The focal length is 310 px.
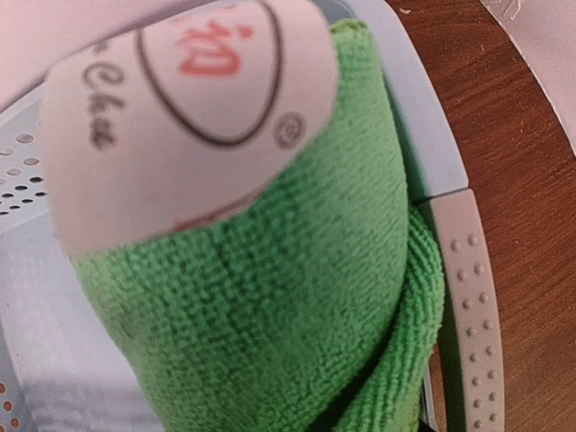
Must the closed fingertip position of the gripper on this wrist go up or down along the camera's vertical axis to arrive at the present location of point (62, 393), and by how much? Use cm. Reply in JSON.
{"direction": "down", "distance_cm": 6.8}

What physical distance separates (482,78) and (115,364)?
0.889ft

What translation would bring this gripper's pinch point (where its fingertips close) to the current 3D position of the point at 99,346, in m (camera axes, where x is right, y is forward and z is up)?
(-0.114, 0.050, -0.023)

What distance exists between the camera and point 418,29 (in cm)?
15.0

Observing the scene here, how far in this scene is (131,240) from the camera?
40 millimetres

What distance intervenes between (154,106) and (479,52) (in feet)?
0.631

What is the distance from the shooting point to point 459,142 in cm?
14.1

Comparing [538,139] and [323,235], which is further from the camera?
[538,139]

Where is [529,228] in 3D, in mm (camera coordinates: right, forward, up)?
(130, 133, -8)

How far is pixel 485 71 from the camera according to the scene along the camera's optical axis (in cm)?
14.4

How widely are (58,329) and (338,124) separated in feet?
0.670

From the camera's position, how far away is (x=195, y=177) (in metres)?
0.040

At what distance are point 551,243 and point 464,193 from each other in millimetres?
134

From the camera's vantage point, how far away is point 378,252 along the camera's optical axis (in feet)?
0.168

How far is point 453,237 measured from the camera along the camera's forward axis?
0.057 meters

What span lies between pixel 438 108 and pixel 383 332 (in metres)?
0.049

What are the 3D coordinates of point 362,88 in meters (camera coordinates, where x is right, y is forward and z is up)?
(0.011, 0.046, 0.020)

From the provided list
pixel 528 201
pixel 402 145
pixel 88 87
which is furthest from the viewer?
pixel 528 201

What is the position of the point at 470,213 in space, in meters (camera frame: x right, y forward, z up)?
(0.038, 0.057, 0.000)

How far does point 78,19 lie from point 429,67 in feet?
0.658

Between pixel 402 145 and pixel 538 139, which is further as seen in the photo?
pixel 538 139

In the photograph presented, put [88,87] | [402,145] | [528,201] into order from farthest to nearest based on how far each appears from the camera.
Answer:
[528,201]
[402,145]
[88,87]

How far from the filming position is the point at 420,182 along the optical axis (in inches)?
2.36

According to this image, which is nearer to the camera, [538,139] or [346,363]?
[346,363]

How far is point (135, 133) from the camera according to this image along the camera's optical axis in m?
0.036

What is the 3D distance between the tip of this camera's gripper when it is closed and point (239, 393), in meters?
0.051

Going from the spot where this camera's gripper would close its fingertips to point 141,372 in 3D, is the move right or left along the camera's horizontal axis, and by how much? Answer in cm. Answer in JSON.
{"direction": "left", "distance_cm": 3.0}
